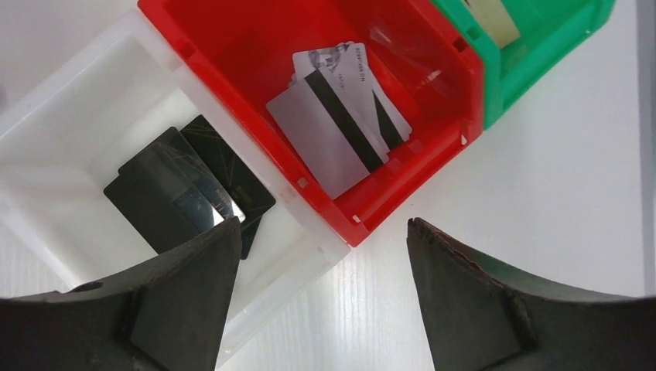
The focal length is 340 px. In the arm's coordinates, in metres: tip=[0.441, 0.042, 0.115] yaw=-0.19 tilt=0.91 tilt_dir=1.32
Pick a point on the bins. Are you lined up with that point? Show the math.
Bins: pixel (323, 223)
Going straight down, the gripper lands at: (319, 219)
Offset right in the image ~ 0.003 m
Offset up in the image ~ -0.004 m
Image right, in the arm's axes = (cos(yaw), sin(yaw)) = (cos(-0.19), sin(-0.19)) = (0.982, -0.189)
Image up, in the arm's axes = (-sin(yaw), cos(yaw)) = (0.189, 0.982)
Move = offset right * image right + offset up * image up = 0.003 * (0.982, -0.189) + (-0.004) * (0.189, 0.982) = (0.002, -0.004) m
Target = tip + move = (0.441, 0.042) + (0.002, -0.004) = (0.443, 0.038) m
Distance to move = sqrt(0.002**2 + (-0.004)**2) = 0.004 m
Lined up (within 0.02 m)? 0.004 < 0.02, so yes
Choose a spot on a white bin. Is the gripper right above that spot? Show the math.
White bin: pixel (78, 100)
Going straight down, the gripper lands at: (319, 219)
Offset right in the image ~ -0.129 m
Offset up in the image ~ 0.064 m
Image right, in the arm's axes = (cos(yaw), sin(yaw)) = (cos(-0.19), sin(-0.19)) = (0.982, -0.189)
Image up, in the arm's axes = (-sin(yaw), cos(yaw)) = (0.189, 0.982)
Move = offset right * image right + offset up * image up = -0.129 * (0.982, -0.189) + 0.064 * (0.189, 0.982) = (-0.115, 0.087) m
Target = tip + move = (0.441, 0.042) + (-0.115, 0.087) = (0.326, 0.129) m
Distance to move = sqrt((-0.115)**2 + 0.087**2) = 0.144 m
Lined up (within 0.02 m)? 0.144 >= 0.02, so no
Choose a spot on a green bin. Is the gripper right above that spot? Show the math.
Green bin: pixel (541, 53)
Going straight down, the gripper lands at: (319, 219)
Offset right in the image ~ 0.147 m
Offset up in the image ~ 0.104 m
Image right, in the arm's axes = (cos(yaw), sin(yaw)) = (cos(-0.19), sin(-0.19)) = (0.982, -0.189)
Image up, in the arm's axes = (-sin(yaw), cos(yaw)) = (0.189, 0.982)
Move = offset right * image right + offset up * image up = 0.147 * (0.982, -0.189) + 0.104 * (0.189, 0.982) = (0.164, 0.074) m
Target = tip + move = (0.441, 0.042) + (0.164, 0.074) = (0.605, 0.116) m
Distance to move = sqrt(0.164**2 + 0.074**2) = 0.180 m
Lined up (within 0.02 m)? 0.180 >= 0.02, so no
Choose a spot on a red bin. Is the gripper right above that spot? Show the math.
Red bin: pixel (231, 47)
Going straight down, the gripper lands at: (319, 219)
Offset right in the image ~ -0.060 m
Offset up in the image ~ 0.119 m
Image right, in the arm's axes = (cos(yaw), sin(yaw)) = (cos(-0.19), sin(-0.19)) = (0.982, -0.189)
Image up, in the arm's axes = (-sin(yaw), cos(yaw)) = (0.189, 0.982)
Move = offset right * image right + offset up * image up = -0.060 * (0.982, -0.189) + 0.119 * (0.189, 0.982) = (-0.036, 0.128) m
Target = tip + move = (0.441, 0.042) + (-0.036, 0.128) = (0.405, 0.170) m
Distance to move = sqrt((-0.036)**2 + 0.128**2) = 0.133 m
Lined up (within 0.02 m)? 0.133 >= 0.02, so no
